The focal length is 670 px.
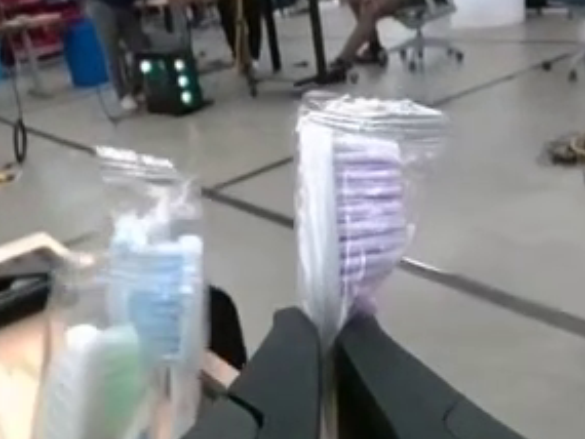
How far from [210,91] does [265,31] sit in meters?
0.645

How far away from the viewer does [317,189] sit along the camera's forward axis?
0.340 feet

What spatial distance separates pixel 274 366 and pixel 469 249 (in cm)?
244.9

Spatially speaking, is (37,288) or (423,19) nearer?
(37,288)

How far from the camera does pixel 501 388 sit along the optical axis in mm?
1729

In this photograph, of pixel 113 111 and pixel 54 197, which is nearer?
pixel 54 197

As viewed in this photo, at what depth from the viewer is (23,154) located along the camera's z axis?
167.09 inches

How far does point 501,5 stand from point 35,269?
19.175 feet

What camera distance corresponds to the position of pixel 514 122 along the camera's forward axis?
146.49 inches

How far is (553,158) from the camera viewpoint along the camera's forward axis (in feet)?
10.410

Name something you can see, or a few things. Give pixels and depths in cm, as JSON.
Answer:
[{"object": "plastic-wrapped toothbrush", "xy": [362, 214], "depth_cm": 10.4}]

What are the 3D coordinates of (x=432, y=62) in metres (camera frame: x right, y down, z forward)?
(1.074, -1.215, 5.230)

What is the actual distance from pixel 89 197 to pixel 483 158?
1981 millimetres

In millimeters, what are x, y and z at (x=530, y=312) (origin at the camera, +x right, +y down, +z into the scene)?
(715, 282, 2041)

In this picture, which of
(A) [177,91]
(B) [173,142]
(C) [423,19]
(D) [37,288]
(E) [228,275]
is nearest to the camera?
(D) [37,288]

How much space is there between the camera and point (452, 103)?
422.7 centimetres

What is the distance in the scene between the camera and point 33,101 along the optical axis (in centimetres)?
578.5

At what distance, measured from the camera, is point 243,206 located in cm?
307.7
